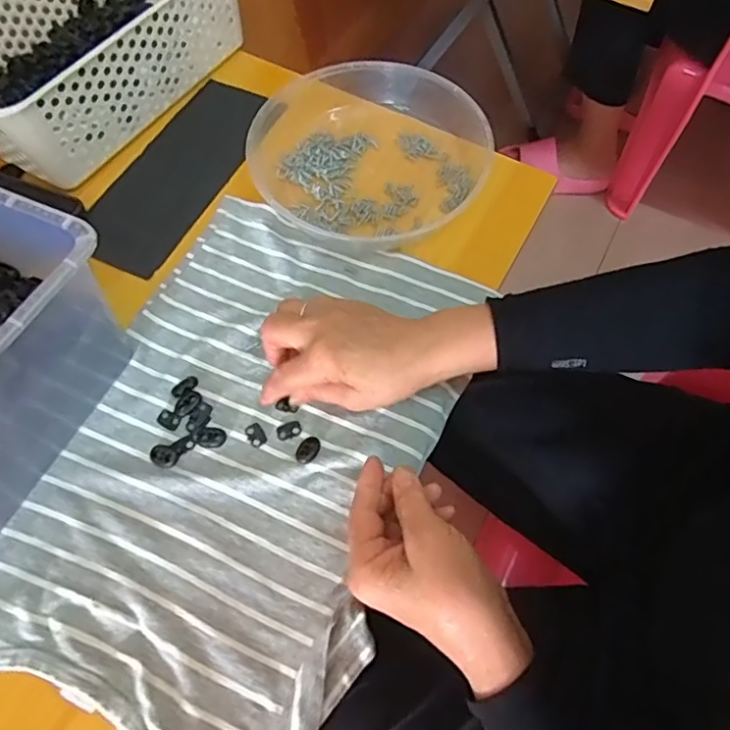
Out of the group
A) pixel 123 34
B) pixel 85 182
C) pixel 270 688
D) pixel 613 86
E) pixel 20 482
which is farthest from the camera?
pixel 613 86

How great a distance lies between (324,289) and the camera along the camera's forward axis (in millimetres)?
516

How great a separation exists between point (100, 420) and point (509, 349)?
0.32 metres

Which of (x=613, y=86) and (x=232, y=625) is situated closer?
(x=232, y=625)

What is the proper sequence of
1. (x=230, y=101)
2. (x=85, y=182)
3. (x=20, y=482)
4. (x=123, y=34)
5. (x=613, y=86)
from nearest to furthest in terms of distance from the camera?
(x=20, y=482), (x=123, y=34), (x=85, y=182), (x=230, y=101), (x=613, y=86)

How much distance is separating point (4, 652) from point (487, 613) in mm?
311

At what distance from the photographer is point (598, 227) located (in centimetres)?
112.0

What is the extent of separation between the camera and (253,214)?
0.55 metres

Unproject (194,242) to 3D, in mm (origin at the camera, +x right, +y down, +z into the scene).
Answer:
(-154, -115, 543)

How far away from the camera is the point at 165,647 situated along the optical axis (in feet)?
1.35

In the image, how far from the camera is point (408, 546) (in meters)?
0.35

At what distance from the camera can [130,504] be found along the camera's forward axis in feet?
1.49

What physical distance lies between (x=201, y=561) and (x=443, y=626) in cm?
18.2

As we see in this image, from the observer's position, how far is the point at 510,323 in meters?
0.42

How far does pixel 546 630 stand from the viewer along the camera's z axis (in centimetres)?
44.0

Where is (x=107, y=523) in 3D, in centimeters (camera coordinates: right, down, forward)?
(-18.0, 10.8, 45.0)

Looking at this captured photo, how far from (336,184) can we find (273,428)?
0.24 metres

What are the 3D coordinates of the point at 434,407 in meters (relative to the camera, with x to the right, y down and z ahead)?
(0.057, 0.031, 0.469)

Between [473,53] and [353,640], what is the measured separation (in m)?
1.09

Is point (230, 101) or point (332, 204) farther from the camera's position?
point (230, 101)

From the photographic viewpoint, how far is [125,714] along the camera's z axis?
1.324 ft

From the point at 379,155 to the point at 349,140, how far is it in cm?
3.5
